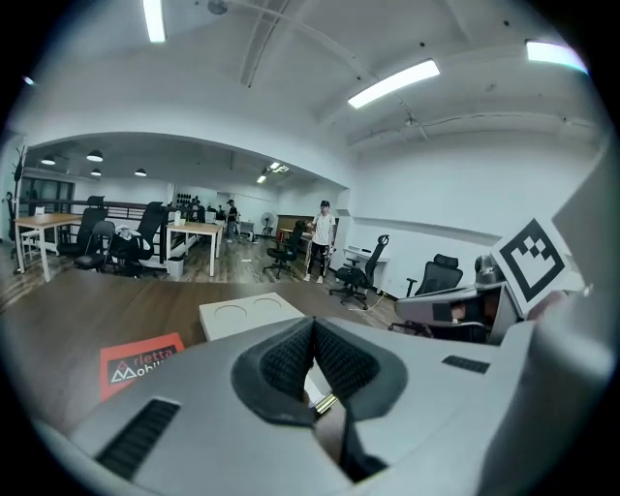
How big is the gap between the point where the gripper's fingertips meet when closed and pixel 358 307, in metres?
2.170

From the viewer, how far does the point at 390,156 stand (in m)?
2.363

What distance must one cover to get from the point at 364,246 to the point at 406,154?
1.973 meters

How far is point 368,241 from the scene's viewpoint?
2909mm

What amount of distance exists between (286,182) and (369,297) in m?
5.267

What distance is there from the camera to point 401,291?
2.276m

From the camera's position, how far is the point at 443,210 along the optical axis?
168.1 centimetres

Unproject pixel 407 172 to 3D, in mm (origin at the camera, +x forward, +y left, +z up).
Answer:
(2121, -1699, 1301)

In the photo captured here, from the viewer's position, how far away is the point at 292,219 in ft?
17.947

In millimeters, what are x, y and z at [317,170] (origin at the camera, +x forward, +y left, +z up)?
(2593, -135, 1472)

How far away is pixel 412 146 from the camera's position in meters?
1.990

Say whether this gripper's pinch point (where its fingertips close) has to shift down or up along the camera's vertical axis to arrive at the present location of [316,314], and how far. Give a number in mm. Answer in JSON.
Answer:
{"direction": "down", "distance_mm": 176}

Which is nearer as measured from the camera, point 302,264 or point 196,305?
point 196,305

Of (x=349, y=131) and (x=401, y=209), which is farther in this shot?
(x=349, y=131)

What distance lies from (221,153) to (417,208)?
583.8 cm

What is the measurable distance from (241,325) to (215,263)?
9.093ft

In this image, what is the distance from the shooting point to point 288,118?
6.843ft

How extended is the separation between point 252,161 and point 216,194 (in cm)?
178.9

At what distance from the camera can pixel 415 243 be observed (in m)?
2.138

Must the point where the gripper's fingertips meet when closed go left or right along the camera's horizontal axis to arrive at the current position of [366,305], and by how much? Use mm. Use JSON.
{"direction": "right", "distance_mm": 808}

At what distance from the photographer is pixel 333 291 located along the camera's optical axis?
2.248 m

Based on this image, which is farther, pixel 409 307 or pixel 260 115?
pixel 260 115

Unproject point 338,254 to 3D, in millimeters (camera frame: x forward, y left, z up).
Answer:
(3403, -670, -171)

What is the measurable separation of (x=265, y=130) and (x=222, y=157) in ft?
11.957

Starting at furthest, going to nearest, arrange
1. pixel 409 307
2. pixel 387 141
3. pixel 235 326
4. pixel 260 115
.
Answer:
pixel 387 141 > pixel 260 115 > pixel 235 326 > pixel 409 307

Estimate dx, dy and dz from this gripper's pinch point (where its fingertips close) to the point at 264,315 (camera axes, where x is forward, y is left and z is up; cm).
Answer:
(23.0, 12.2, -11.9)

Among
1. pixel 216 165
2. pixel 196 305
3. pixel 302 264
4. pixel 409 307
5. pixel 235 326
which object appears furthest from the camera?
pixel 216 165
